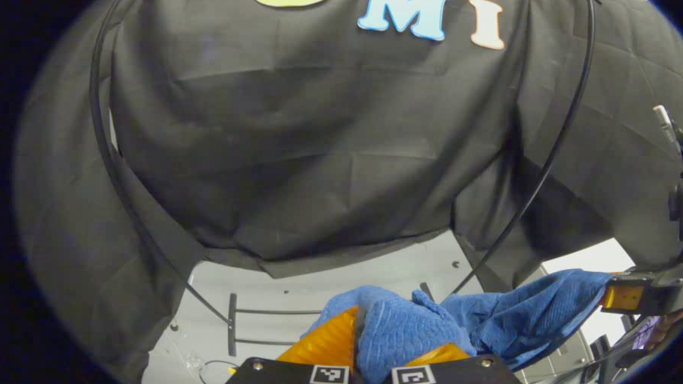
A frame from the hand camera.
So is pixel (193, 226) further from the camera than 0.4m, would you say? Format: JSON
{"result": true}
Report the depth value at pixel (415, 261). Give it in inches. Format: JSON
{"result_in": 42.8}
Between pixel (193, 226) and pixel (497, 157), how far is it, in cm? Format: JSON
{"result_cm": 145.7}
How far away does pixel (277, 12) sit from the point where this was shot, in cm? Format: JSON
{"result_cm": 52.9}
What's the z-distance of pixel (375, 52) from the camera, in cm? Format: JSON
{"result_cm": 66.7}
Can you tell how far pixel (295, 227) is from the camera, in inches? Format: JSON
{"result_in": 37.2}
